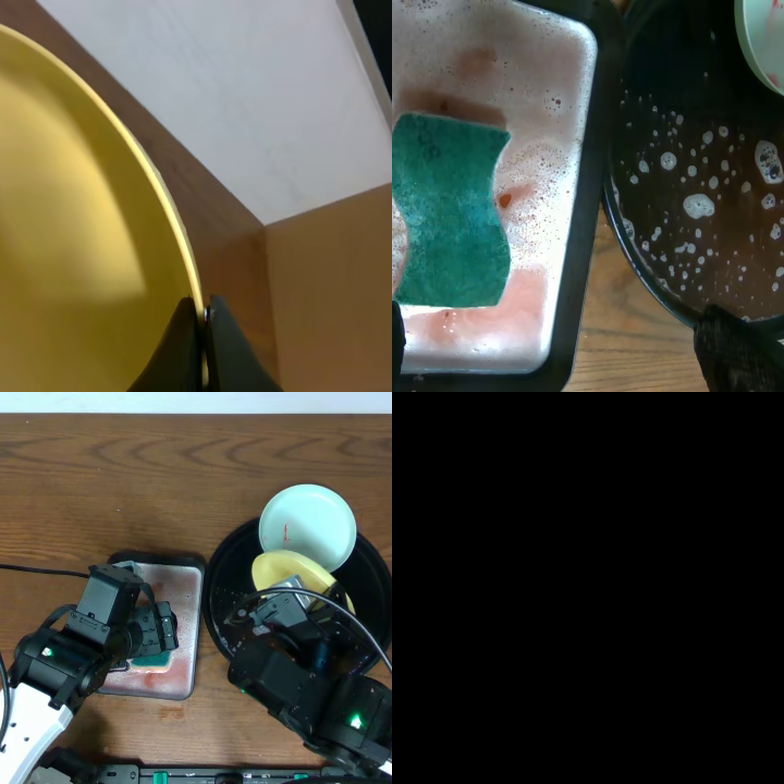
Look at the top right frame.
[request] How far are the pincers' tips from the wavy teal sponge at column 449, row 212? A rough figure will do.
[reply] Right now, the wavy teal sponge at column 449, row 212 is 14 centimeters from the gripper tips.
